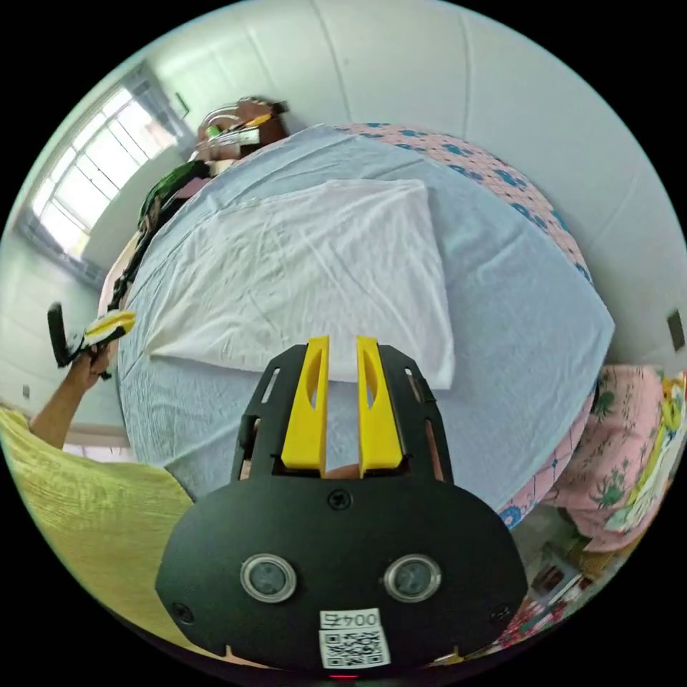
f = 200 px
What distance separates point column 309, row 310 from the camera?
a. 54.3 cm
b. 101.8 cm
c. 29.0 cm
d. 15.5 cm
c.
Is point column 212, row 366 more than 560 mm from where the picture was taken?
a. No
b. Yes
a.
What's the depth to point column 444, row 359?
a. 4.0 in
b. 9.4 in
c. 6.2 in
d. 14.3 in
b.
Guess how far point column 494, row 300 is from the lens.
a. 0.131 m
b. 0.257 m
b.
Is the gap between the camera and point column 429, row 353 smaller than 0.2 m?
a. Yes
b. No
b.
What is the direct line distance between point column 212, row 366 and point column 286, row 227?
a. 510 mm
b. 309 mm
b.
